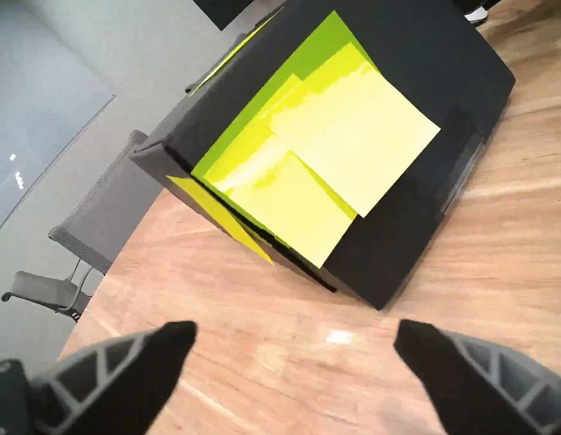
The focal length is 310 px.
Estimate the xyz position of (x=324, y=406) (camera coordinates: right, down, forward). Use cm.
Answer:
(2.7, 11.6, 17.7)

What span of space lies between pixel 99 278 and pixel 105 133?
1.152 m

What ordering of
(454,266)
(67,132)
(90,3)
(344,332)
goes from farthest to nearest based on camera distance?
(67,132), (90,3), (344,332), (454,266)

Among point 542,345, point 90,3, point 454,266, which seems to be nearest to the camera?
point 542,345

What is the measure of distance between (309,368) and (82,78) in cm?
296.4

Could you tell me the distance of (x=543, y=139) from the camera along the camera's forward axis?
7.37 inches

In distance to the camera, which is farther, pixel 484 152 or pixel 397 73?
pixel 484 152

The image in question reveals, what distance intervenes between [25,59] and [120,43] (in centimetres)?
83.0

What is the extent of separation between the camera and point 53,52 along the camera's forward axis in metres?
2.222

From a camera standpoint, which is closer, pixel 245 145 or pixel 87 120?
pixel 245 145

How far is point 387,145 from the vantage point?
0.572 feet

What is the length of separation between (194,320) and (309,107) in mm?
273

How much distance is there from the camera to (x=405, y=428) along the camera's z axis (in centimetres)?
13.9

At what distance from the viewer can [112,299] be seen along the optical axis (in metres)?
0.615

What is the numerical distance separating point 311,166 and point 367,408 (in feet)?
0.455

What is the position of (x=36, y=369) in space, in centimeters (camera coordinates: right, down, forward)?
(-180.4, 108.2, 196.4)

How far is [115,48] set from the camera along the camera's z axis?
6.983ft

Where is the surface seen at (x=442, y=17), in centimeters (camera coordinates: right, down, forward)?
(11.5, -14.7, 20.5)

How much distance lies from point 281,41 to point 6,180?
2.666 meters

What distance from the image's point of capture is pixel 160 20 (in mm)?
1792

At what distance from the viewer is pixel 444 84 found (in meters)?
0.199

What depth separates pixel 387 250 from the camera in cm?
18.1

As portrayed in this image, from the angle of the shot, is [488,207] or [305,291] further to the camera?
[305,291]
